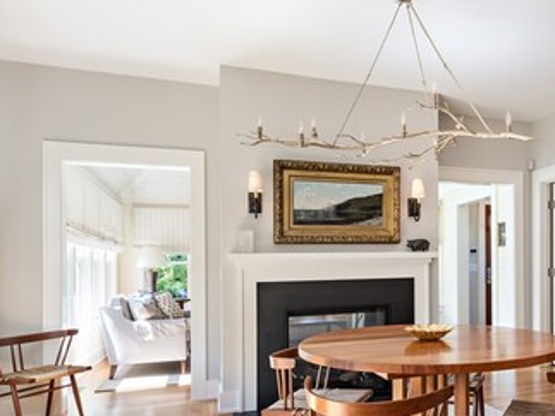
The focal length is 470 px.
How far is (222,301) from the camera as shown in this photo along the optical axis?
4039 millimetres

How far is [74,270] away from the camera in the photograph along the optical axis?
6.69 metres

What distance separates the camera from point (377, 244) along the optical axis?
425cm

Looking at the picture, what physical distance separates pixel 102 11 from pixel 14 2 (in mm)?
492

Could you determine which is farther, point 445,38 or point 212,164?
point 212,164

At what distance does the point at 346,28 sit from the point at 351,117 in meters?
1.04

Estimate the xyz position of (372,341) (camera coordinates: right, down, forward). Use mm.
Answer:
(487, 683, 2307)

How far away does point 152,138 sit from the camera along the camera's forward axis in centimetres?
455

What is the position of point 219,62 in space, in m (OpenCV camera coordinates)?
(-0.42, -1.16, 4.22)

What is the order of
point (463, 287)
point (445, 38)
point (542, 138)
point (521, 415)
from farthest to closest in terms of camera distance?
1. point (463, 287)
2. point (542, 138)
3. point (445, 38)
4. point (521, 415)

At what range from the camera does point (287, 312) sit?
4.01 meters

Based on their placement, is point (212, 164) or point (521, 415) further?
point (212, 164)

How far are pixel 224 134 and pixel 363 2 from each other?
5.37ft

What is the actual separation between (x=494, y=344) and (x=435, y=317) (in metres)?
2.24

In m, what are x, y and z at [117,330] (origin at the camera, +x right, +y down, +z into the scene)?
(-1.67, 1.37, 5.54)

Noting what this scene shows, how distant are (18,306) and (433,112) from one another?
3921mm

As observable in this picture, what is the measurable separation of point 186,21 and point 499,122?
3.44m

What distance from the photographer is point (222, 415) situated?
3.80 m

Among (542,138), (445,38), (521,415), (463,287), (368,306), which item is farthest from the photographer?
(463,287)

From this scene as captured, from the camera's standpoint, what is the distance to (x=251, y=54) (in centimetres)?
400

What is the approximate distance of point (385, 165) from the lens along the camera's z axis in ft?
14.0

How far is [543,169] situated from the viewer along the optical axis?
4847 millimetres

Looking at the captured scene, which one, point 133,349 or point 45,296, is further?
point 133,349
